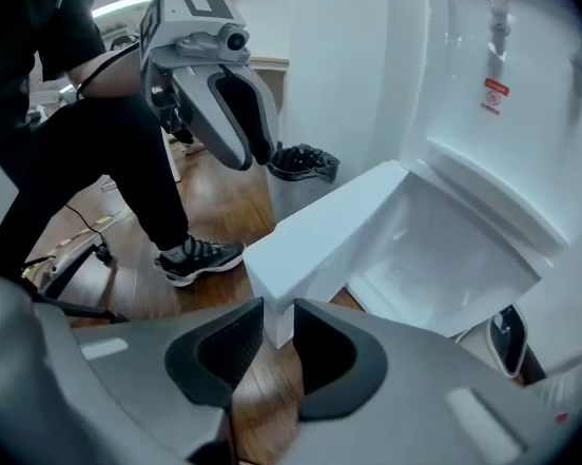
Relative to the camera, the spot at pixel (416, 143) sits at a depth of 6.9 inches.
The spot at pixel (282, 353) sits 13.8 inches from the camera.
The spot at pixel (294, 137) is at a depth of 28.9 inches.
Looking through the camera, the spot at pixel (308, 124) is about 24.0 inches away.
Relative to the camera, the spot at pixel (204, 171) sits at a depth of 39.8 inches.
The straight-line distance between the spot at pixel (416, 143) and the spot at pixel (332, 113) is 16.8 inches.
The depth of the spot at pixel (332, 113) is 18.7 inches.
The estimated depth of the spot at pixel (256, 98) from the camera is 4.6 inches.
